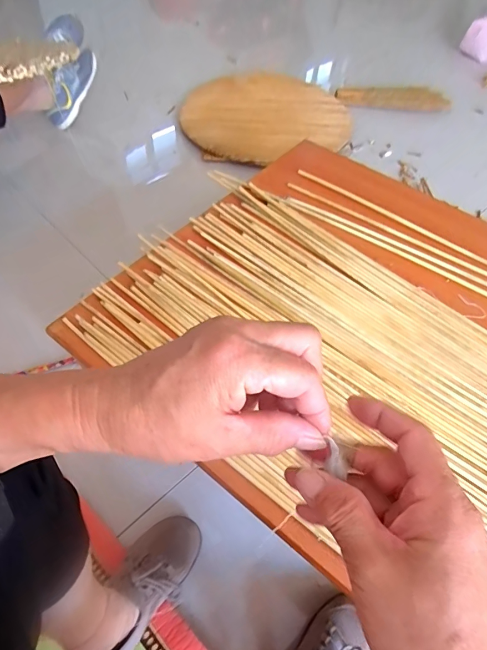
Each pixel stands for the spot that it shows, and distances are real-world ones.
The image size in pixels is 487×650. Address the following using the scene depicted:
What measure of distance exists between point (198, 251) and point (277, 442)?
0.538 metres

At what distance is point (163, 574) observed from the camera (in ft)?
1.870

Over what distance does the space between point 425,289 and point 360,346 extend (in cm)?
17.9

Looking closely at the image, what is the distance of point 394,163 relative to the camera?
4.353 ft

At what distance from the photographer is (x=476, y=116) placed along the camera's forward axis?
149.0 centimetres

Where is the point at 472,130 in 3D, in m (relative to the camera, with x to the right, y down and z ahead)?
(0.788, -0.668, 1.434)

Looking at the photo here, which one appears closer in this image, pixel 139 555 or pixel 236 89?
pixel 139 555

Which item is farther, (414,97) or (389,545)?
(414,97)

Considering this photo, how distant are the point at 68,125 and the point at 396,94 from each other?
3.743 ft

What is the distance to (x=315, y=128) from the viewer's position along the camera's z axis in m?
1.382

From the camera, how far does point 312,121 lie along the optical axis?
140.2cm

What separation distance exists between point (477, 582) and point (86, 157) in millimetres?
1588

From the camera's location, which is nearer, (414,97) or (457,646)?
(457,646)

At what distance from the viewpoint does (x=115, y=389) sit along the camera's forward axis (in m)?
0.212

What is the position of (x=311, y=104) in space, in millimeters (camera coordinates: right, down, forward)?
(237, -769, 1454)

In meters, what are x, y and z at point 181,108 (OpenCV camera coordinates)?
(-0.211, -0.725, 1.394)

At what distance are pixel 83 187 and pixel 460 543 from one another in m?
1.608

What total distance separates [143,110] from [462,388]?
4.981 ft

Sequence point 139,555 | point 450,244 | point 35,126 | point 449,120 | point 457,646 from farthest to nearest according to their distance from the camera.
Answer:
point 449,120 > point 35,126 > point 450,244 > point 139,555 > point 457,646

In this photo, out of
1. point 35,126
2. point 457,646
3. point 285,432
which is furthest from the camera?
point 35,126

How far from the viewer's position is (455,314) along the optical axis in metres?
0.659

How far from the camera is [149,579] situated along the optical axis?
0.553 meters

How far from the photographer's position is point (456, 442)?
0.534 m
